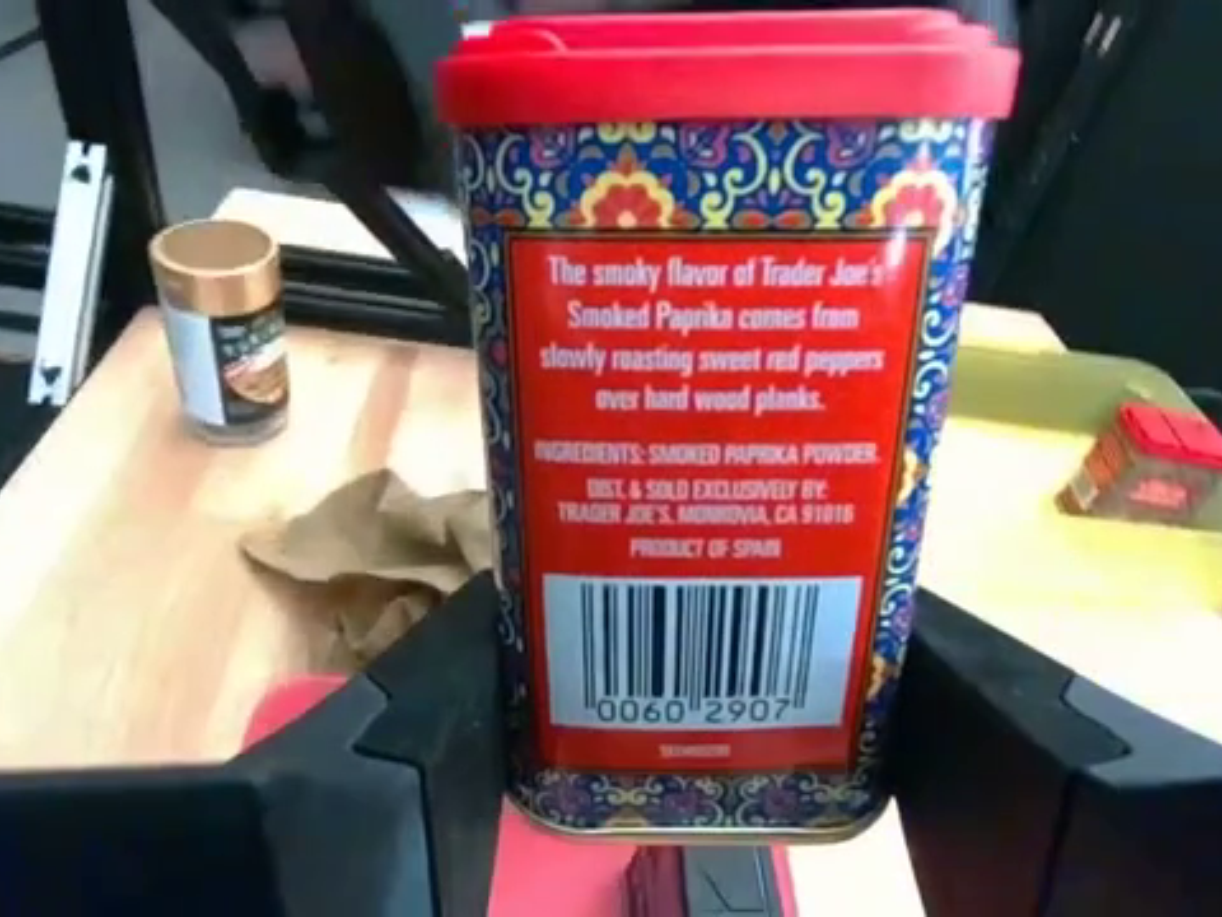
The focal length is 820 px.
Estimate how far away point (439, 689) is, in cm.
7.1
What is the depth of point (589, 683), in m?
0.081
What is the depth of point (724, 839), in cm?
8.6
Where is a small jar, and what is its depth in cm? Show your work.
Location: (217, 271)
Endpoints: (212, 219), (230, 445)
Span in pixels = √((230 - 212)² + (445 - 219)²) = 227 px
Real span ≈ 12.1 cm
Depth = focal length × real span / span in pixels = 820 × 12.1 / 227 = 43.7 cm
